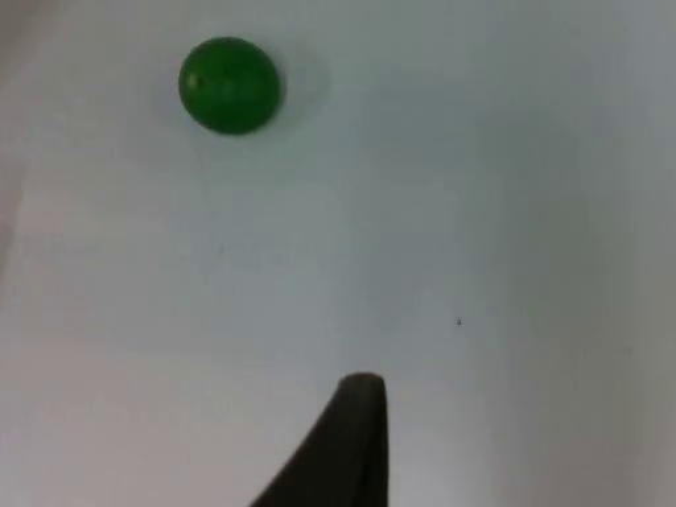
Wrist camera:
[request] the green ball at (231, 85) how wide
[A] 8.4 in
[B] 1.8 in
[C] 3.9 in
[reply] B
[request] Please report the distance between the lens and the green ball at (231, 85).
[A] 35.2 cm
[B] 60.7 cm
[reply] A
